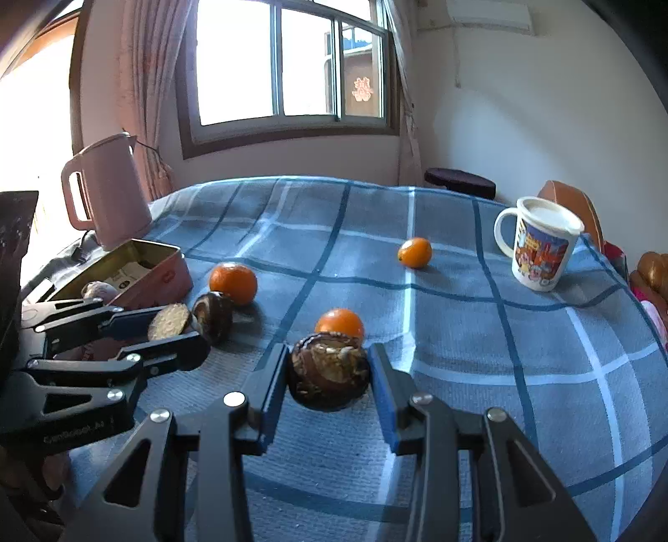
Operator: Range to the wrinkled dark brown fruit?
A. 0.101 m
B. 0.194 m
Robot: A. 0.101 m
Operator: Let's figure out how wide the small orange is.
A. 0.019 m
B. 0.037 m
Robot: B. 0.037 m
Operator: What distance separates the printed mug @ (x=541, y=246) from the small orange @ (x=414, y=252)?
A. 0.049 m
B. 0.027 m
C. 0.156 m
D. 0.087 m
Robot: C. 0.156 m
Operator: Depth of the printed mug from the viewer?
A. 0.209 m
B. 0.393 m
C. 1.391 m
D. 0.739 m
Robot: A. 0.209 m
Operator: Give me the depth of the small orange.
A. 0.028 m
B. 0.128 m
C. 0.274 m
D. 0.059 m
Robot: C. 0.274 m
